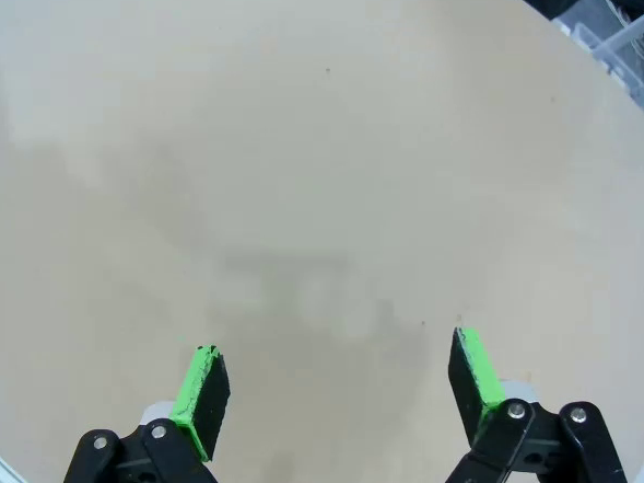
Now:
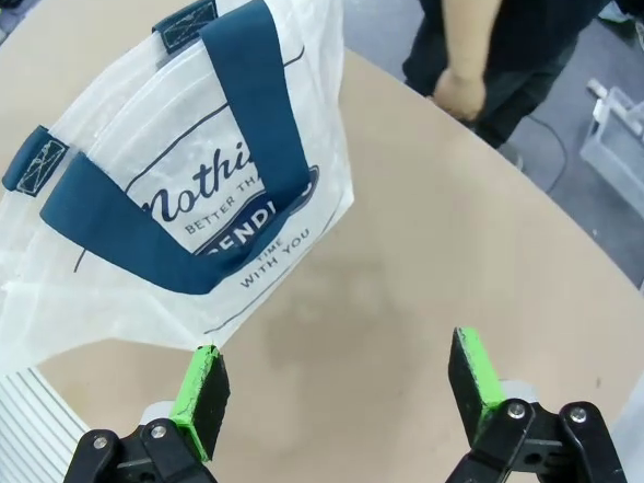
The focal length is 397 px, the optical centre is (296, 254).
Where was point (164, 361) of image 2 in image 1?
[64, 301]
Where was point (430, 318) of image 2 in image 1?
[489, 193]
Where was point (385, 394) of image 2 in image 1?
[441, 320]
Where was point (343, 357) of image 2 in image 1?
[369, 261]
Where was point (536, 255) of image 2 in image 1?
[594, 120]
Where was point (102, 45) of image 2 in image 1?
out of view
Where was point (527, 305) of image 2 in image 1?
[598, 181]
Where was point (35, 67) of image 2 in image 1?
out of view
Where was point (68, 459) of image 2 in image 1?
out of view
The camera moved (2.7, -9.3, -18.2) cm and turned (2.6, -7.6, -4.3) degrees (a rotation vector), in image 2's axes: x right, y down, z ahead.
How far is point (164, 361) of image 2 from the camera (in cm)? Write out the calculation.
Same point in image 1: (64, 301)
Lens distortion: too large to triangulate
Estimated depth ≈ 43.8 cm
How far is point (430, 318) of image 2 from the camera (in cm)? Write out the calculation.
Same point in image 1: (489, 193)
Lens distortion: too large to triangulate
Estimated depth ≈ 43.0 cm
